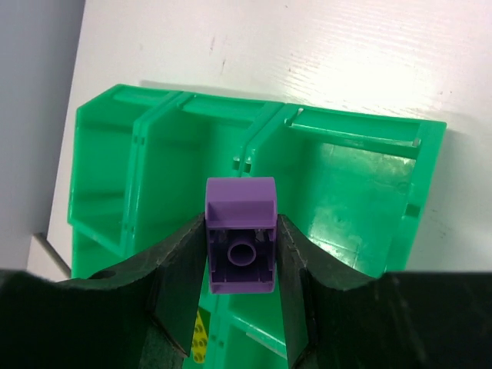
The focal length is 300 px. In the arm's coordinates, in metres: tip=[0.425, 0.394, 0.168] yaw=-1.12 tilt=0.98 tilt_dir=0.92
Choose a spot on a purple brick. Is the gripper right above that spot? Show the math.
Purple brick: at (241, 234)
Spot straight below the gripper: (241, 220)
Error right in the picture ≈ 0.003 m
Error up in the picture ≈ -0.006 m
Picture right, in the arm's axes = (cos(yaw), sin(yaw)) = (cos(-1.12), sin(-1.12)) = (0.436, -0.900)
Picture up, in the arm's axes = (-sin(yaw), cos(yaw)) = (0.900, 0.436)
Move = error right · picture right + error up · picture up = 0.003 · (0.436, -0.900) + (-0.006) · (0.900, 0.436) = (-0.004, -0.005) m
New position = tip + move = (0.425, 0.394) + (-0.004, -0.005) = (0.421, 0.389) m
Distance to move = √((-0.004)² + (-0.005)²) = 0.006 m
Lined up (within 0.02 m)? 0.006 < 0.02, so yes
